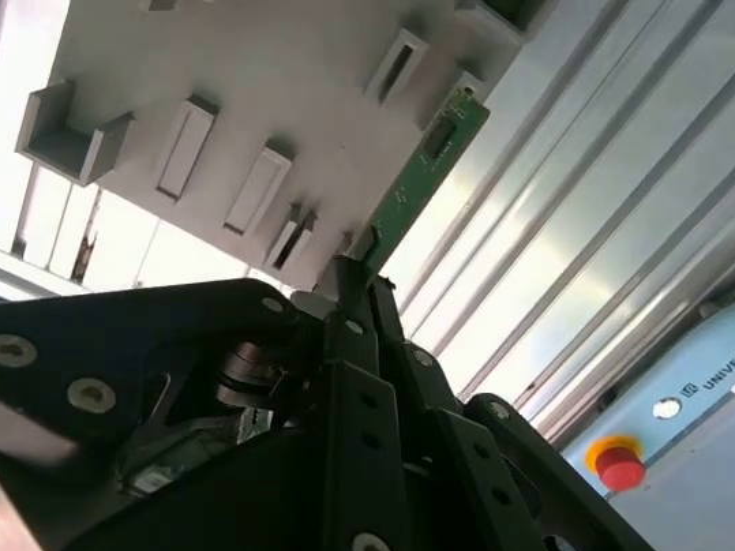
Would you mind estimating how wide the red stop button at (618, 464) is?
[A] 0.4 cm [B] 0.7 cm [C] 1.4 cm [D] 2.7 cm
D
